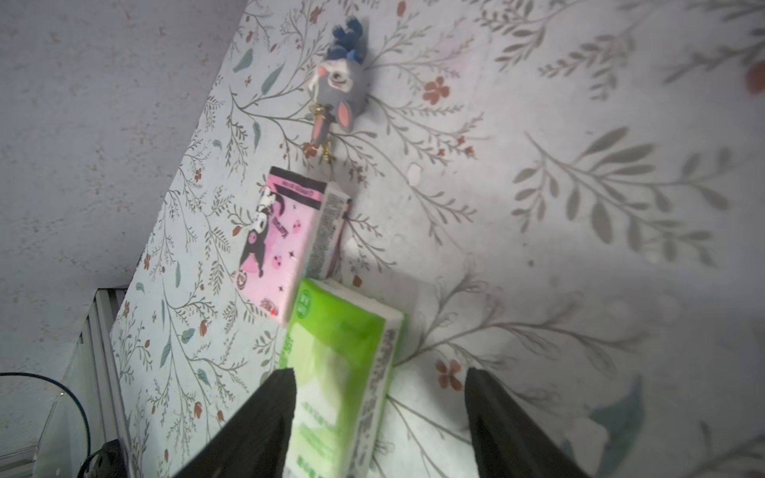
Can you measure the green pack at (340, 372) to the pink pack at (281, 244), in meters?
0.069 m
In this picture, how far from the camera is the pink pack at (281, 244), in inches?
5.6 in
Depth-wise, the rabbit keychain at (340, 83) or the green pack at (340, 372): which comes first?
The green pack
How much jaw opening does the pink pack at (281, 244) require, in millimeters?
55 mm
